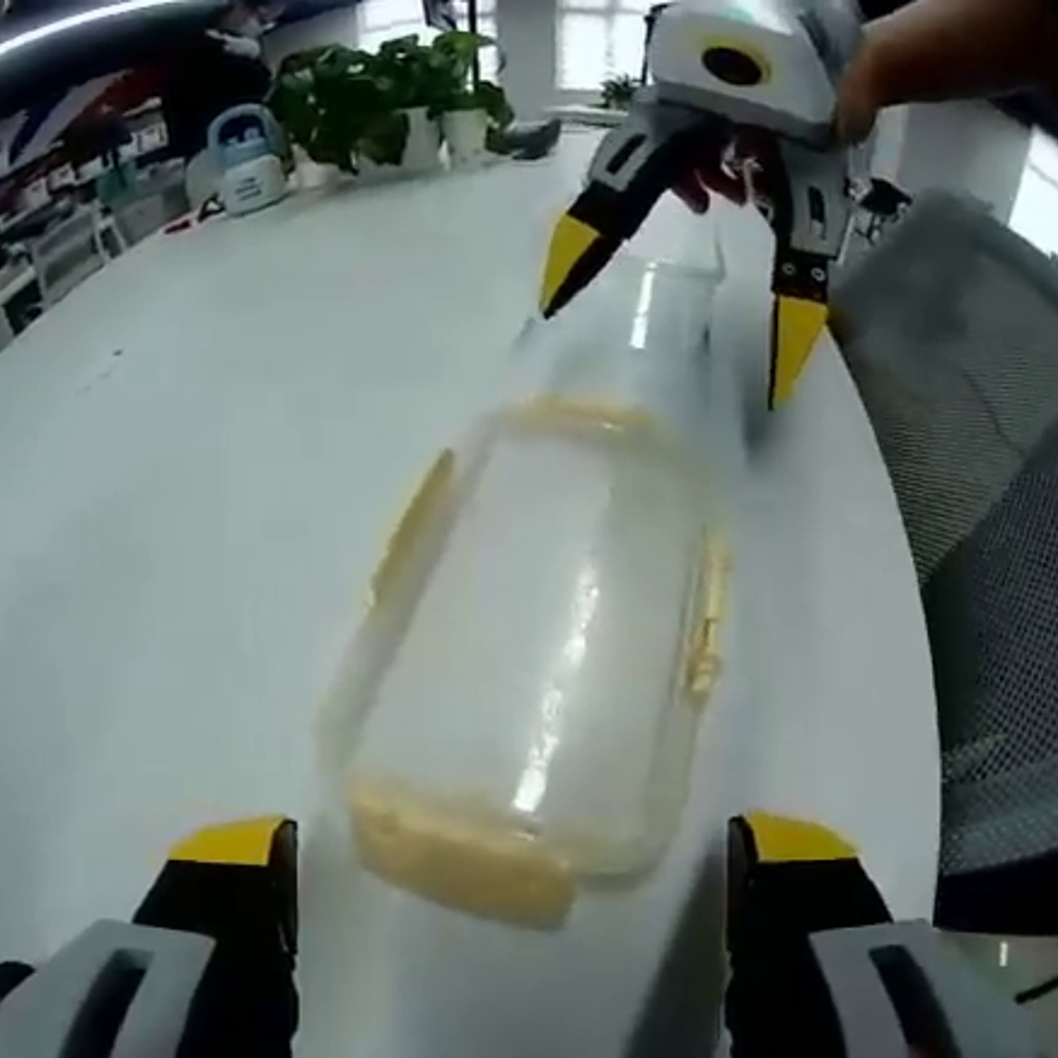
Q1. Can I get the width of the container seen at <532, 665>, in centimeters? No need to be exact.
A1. about 12 cm

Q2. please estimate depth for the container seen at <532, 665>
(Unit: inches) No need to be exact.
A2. about 6 in

